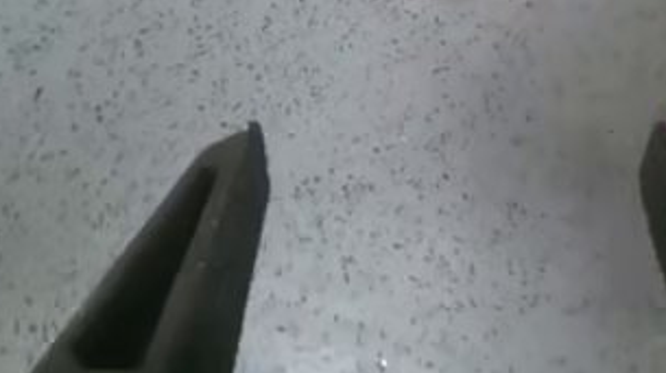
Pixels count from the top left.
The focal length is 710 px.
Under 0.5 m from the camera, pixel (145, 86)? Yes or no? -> yes
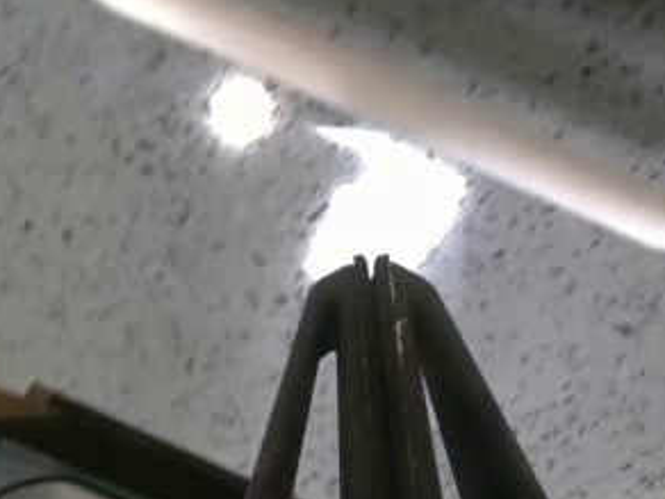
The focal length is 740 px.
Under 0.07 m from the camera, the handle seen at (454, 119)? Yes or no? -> no
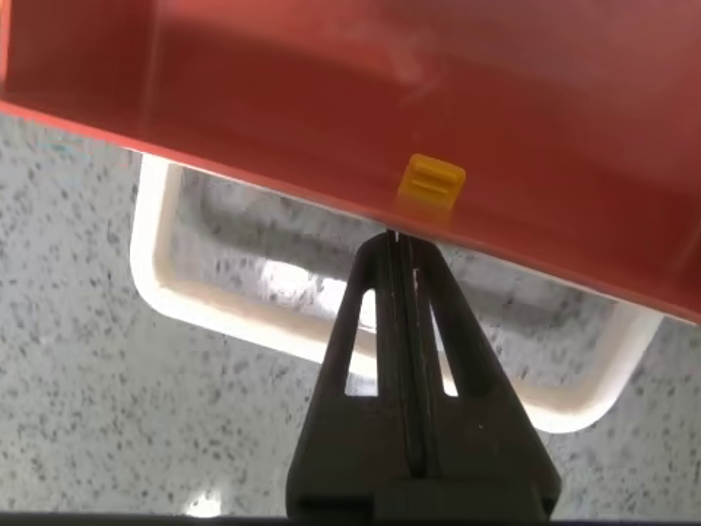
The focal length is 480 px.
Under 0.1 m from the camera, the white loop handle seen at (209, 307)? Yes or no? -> no
